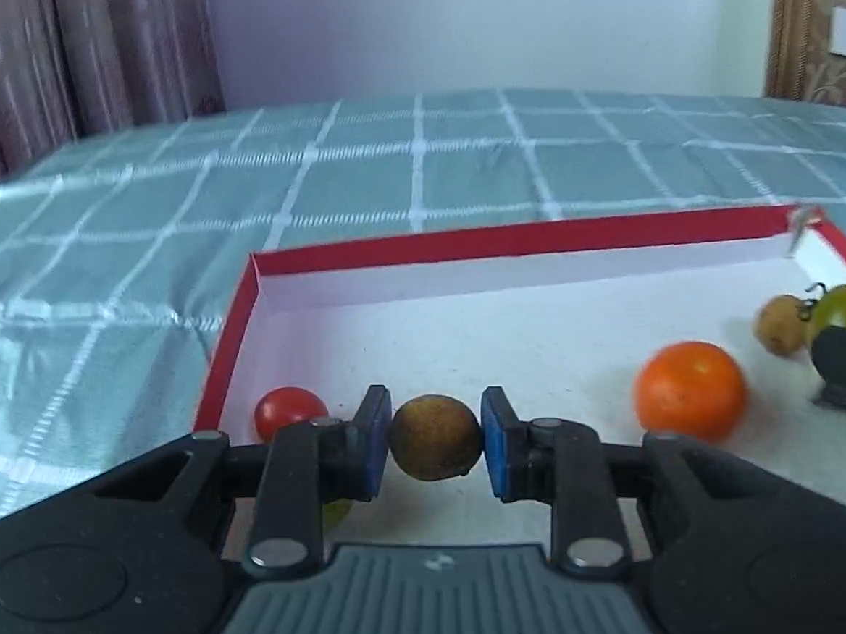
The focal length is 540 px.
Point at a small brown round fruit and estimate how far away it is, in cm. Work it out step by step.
Location: (435, 434)
Endpoints: (426, 395), (444, 478)
Apparent span = √((444 − 426)² + (478 − 395)²) = 85 px
Real span ≈ 2.2 cm
Depth = focal length × real span ÷ apparent span = 540 × 2.2 ÷ 85 = 14.0 cm
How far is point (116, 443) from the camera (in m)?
0.20
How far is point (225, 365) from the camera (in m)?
0.20
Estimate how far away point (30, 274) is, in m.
0.31
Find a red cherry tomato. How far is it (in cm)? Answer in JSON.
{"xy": [286, 404], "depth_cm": 18.6}
